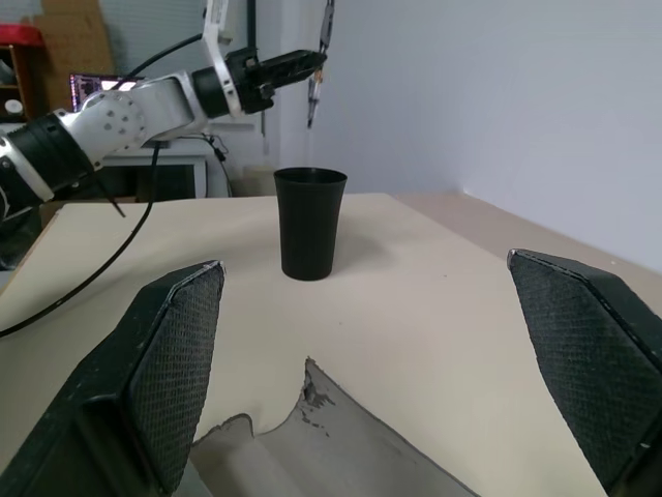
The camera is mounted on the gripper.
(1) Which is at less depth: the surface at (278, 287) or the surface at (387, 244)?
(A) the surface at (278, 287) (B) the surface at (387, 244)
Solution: A
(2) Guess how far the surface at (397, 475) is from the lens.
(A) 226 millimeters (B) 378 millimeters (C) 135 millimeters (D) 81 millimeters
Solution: A
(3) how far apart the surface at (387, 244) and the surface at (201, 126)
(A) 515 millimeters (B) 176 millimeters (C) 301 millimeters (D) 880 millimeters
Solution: C
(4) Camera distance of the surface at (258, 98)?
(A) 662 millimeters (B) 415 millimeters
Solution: B
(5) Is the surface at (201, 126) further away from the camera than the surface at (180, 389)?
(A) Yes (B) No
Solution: A
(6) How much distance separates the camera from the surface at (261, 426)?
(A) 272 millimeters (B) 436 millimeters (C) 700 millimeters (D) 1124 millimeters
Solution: A
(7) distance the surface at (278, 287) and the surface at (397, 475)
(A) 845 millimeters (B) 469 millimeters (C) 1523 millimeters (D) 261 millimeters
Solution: D
